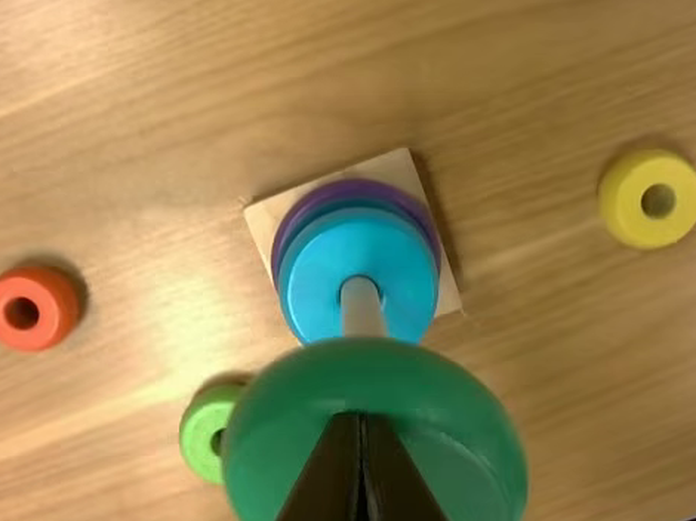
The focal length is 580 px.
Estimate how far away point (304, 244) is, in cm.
22.0
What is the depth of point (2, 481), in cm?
32.0
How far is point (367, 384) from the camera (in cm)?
10.1
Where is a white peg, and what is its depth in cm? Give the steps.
Pixel: (360, 310)
Opposite edges: (341, 306), (381, 306)
Apparent size = 381 − 341 = 40 px
Actual size ≈ 1.4 cm
Distance from the camera = focal length × actual size ÷ apparent size = 580 × 1.4 ÷ 40 = 20.3 cm
